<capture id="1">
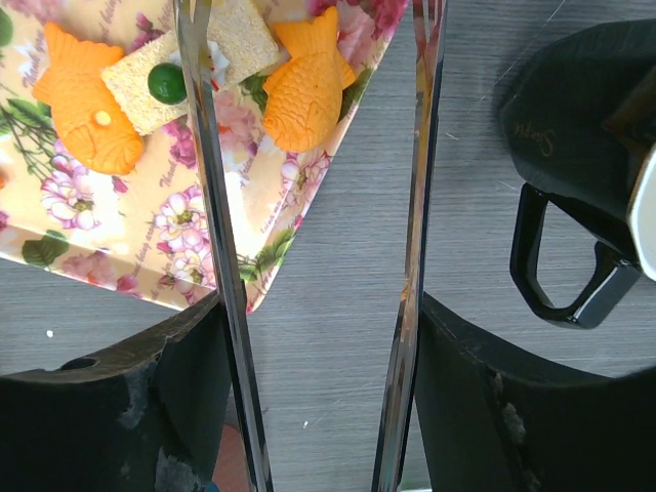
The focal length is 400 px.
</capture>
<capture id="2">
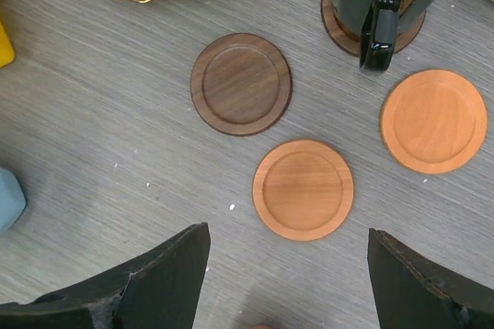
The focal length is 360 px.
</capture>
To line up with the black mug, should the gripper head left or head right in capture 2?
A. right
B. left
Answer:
A. right
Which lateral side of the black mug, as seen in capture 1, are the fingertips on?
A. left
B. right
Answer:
A. left
